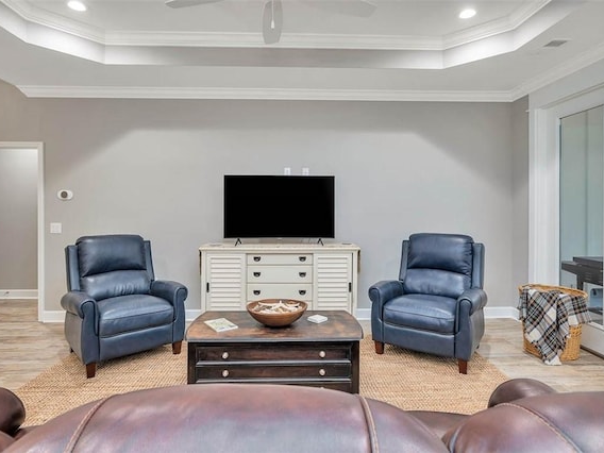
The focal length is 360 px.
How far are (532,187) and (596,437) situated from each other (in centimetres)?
425

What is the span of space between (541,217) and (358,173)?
207cm

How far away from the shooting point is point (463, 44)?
11.3 ft

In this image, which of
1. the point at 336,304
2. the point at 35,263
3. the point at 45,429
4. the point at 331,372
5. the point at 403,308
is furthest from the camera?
the point at 35,263

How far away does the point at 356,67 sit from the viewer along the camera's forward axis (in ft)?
11.7

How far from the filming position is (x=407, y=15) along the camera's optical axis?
306 centimetres

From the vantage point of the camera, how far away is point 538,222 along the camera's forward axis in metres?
4.08

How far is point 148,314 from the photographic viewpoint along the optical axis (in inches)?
118

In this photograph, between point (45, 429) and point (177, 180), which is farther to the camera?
point (177, 180)

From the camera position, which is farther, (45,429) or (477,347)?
(477,347)

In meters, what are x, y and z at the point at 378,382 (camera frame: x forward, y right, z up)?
(2.71, 0.57, -1.17)

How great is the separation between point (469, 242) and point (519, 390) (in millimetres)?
2345

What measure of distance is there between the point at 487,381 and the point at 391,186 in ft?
7.71

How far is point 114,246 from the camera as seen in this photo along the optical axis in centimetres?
336

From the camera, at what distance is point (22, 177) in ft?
17.2

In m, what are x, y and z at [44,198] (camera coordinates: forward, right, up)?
(4.14, -3.03, 0.33)

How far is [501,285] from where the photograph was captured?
4514 mm

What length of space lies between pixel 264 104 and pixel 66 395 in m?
3.41

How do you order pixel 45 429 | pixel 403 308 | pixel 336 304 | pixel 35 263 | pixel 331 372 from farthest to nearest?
pixel 35 263 → pixel 336 304 → pixel 403 308 → pixel 331 372 → pixel 45 429

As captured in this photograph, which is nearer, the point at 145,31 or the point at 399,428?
the point at 399,428

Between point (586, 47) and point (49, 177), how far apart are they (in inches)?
220

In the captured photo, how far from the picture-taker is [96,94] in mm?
4109

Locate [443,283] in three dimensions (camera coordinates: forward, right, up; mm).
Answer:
(3399, 1324, -532)
